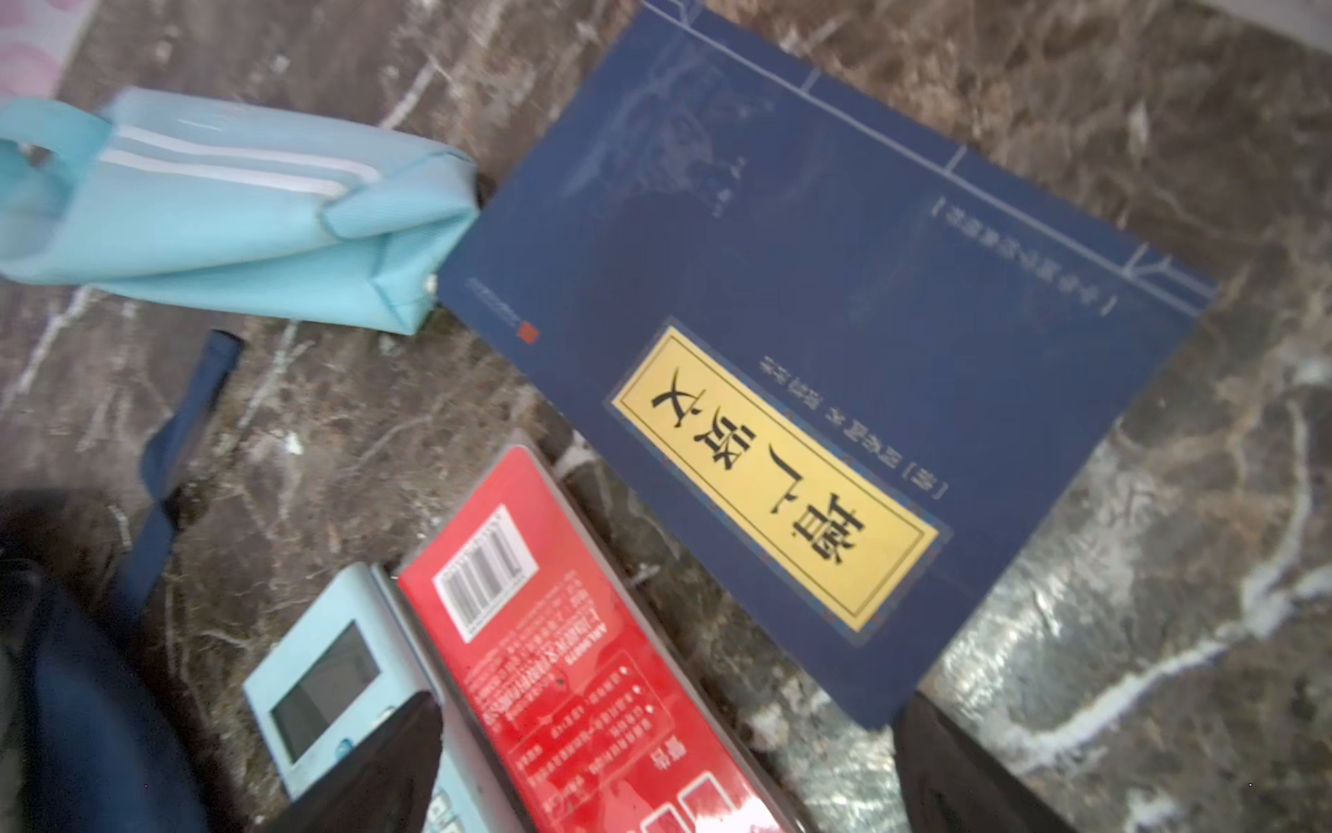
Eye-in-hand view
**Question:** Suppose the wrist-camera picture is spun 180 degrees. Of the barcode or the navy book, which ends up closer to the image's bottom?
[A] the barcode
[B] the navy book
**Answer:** [B] the navy book

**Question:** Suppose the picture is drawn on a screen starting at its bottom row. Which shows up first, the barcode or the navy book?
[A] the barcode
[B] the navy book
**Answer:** [A] the barcode

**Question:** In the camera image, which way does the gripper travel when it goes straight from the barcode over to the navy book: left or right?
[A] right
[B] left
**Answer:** [A] right

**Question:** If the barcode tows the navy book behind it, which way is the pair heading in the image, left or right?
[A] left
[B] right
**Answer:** [A] left

